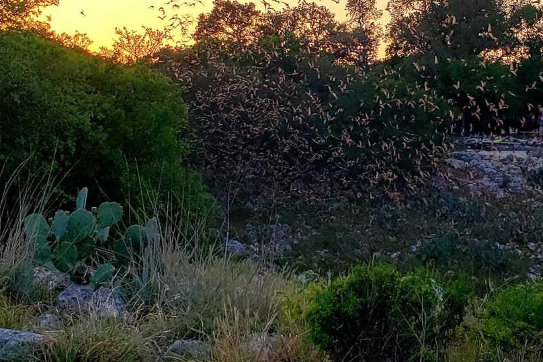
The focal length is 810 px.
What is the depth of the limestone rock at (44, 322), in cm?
515.6
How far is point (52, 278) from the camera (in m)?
6.320
